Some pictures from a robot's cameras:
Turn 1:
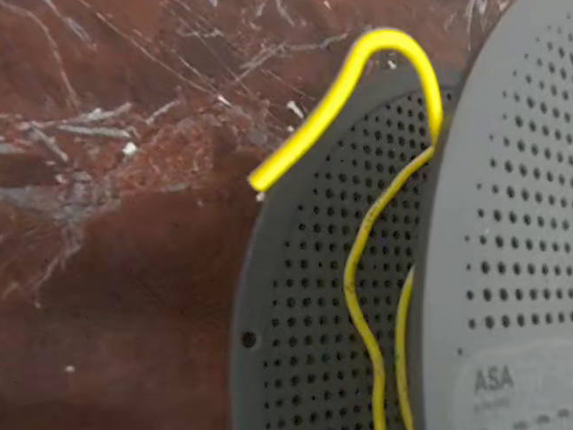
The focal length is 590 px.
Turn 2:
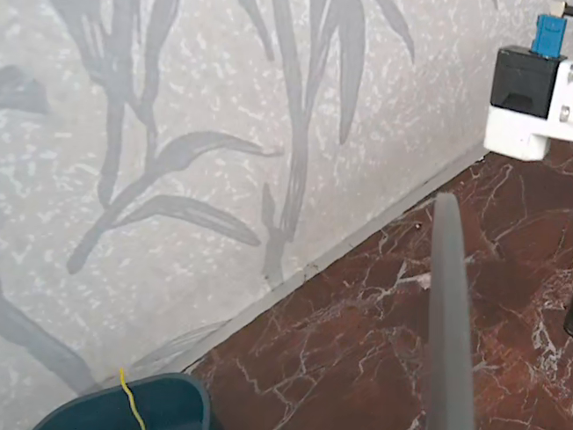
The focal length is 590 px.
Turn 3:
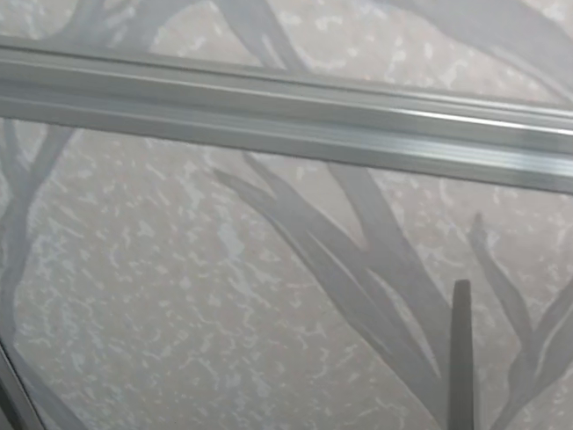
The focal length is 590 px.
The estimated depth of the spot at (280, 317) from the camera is 427 millimetres.
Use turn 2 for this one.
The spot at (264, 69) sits 603 millimetres from the camera.
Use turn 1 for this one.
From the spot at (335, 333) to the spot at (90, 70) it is 76 millimetres.
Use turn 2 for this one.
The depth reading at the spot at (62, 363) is 635 millimetres.
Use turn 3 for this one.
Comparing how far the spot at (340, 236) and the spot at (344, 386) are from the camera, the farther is the spot at (344, 386).
